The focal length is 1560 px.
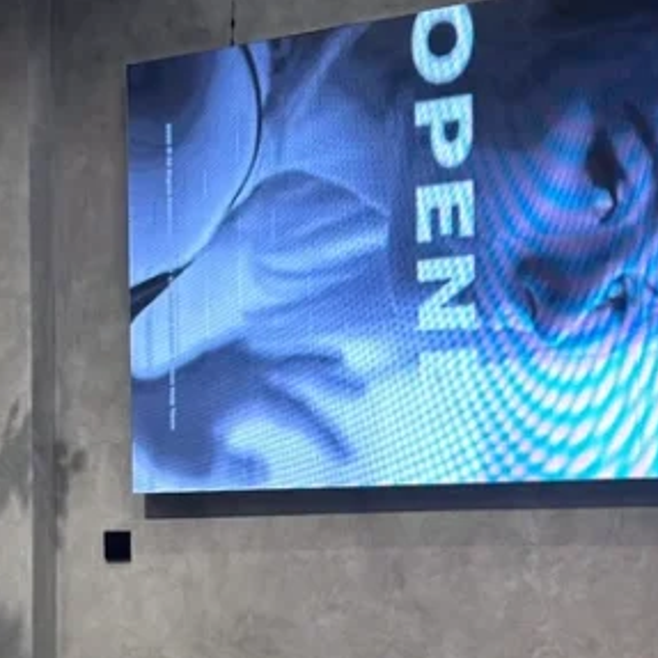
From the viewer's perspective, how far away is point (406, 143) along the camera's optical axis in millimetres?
4200

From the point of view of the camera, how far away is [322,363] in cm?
423

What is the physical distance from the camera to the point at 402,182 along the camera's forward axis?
419 centimetres

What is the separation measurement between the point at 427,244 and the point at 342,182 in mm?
310

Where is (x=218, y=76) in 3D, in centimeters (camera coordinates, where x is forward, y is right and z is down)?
(446, -31, -72)

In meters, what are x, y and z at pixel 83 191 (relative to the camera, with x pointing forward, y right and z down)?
(4.70, -0.74, -0.41)

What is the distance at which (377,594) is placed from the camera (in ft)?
13.8

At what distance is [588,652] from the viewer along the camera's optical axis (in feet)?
12.9

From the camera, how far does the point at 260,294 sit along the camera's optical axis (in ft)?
14.2

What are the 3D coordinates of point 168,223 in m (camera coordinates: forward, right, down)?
(4.49, -0.46, -0.30)

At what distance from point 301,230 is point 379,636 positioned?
1.12 meters

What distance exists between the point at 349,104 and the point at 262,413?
88 cm

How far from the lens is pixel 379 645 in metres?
4.18

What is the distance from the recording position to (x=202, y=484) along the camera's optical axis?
14.3ft

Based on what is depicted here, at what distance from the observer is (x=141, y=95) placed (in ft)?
15.0

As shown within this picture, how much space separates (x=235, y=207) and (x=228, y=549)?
96 centimetres

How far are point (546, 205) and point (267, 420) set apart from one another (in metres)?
0.96

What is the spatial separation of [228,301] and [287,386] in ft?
1.02
